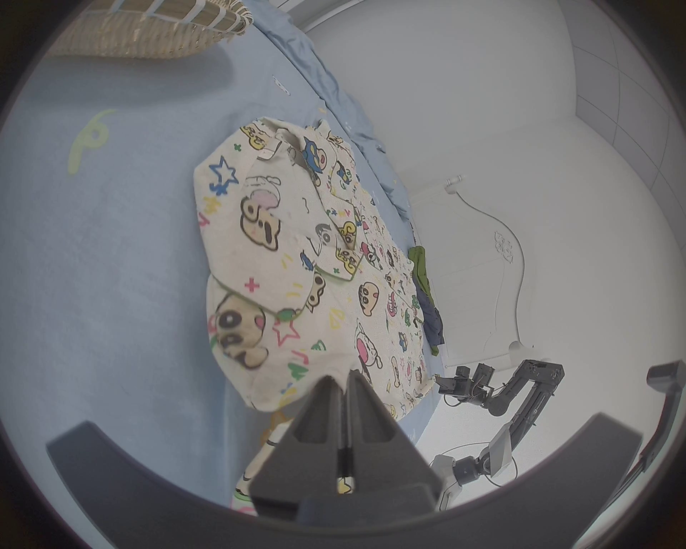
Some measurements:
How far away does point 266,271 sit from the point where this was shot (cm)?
11 cm
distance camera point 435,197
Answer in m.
1.32 m
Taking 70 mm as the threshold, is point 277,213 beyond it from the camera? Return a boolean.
True
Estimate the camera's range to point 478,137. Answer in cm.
131 cm
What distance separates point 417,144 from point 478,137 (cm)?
66 cm
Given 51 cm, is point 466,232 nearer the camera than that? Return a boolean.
False
